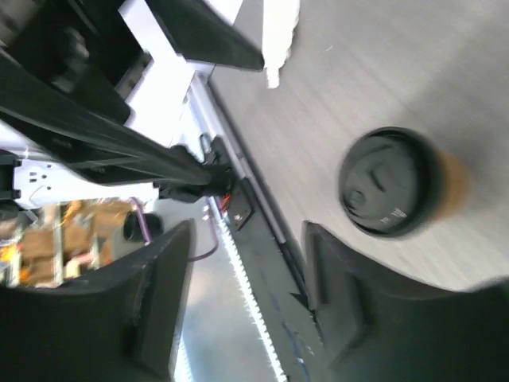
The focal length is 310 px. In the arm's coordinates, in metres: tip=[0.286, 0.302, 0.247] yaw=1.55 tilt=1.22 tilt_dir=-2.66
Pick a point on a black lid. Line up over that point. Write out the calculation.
Black lid: pixel (386, 192)
Where the gripper would land: (388, 226)
Gap right in the image ~ 0.000 m
Gap up in the image ~ 0.024 m
Image right, in the arm's axes = (cos(yaw), sin(yaw)) = (cos(1.55), sin(1.55)) = (0.021, 1.000)
Image up, in the arm's axes = (-sin(yaw), cos(yaw)) = (-1.000, 0.021)
Move = gap right * image right + gap up * image up = 0.000 * (0.021, 1.000) + 0.024 * (-1.000, 0.021) = (-0.024, 0.001) m
Target = tip + move = (0.286, 0.302) + (-0.024, 0.001) = (0.262, 0.303) m
Length of the move = sqrt((-0.024)**2 + 0.001**2) = 0.024 m
Lined up before the move (within 0.02 m)? 0.024 >= 0.02, so no
